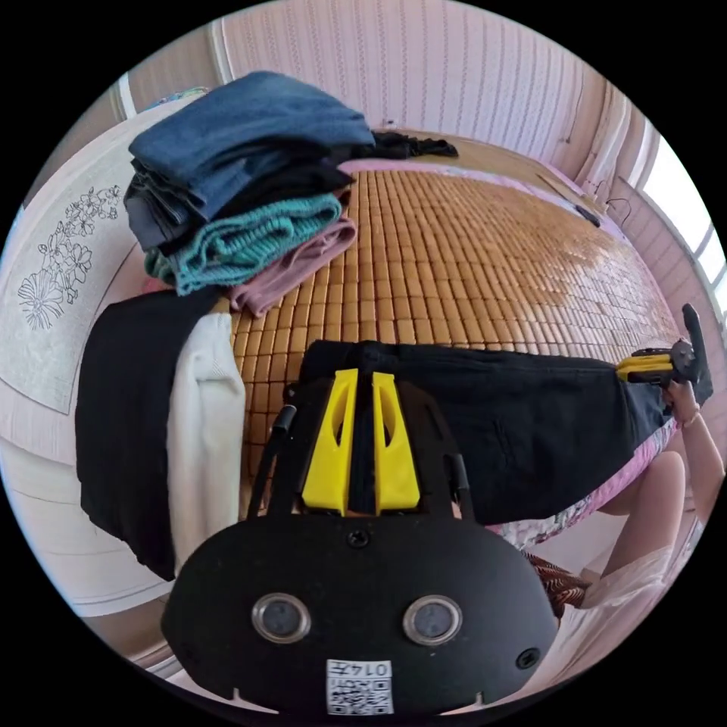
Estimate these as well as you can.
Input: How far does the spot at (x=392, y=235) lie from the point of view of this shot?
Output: 45.2cm
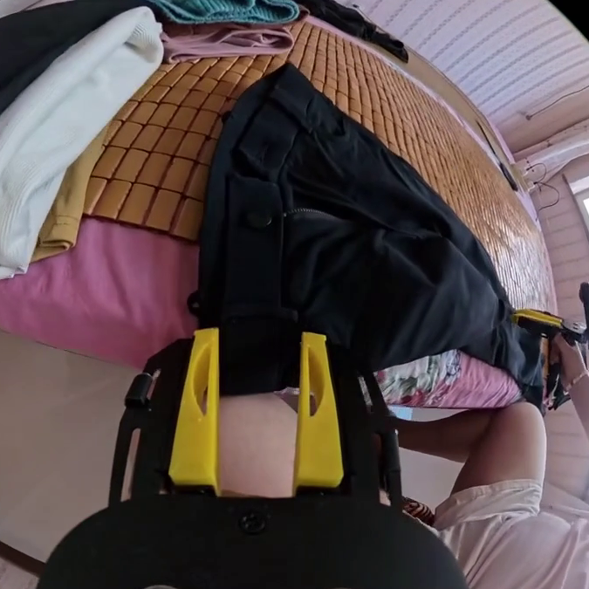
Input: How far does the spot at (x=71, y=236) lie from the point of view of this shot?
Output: 17.6cm
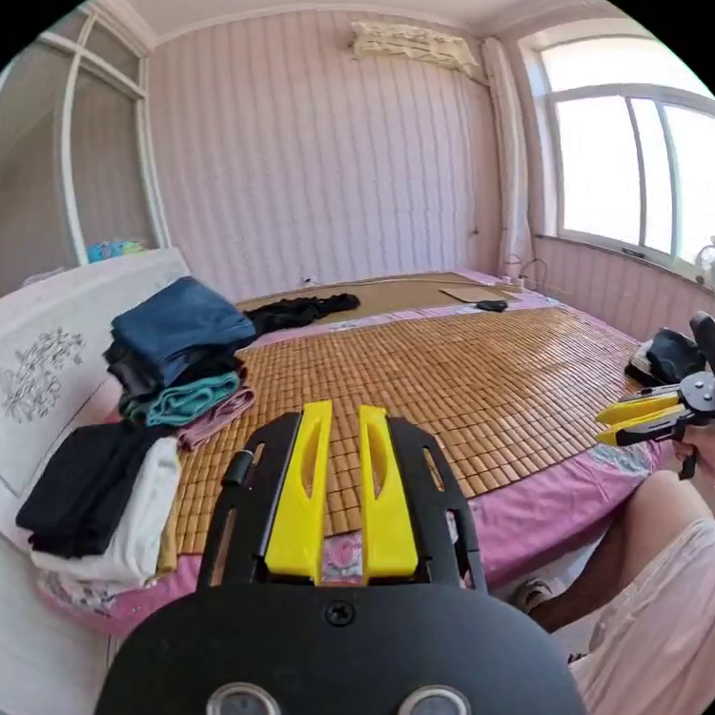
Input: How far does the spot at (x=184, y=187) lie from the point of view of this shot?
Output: 192.8cm
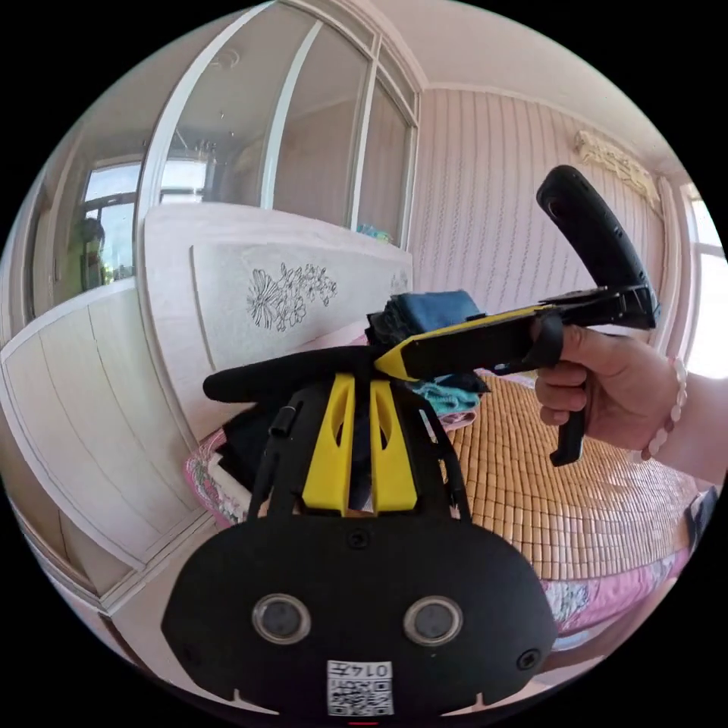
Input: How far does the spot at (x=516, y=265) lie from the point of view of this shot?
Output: 183.5cm
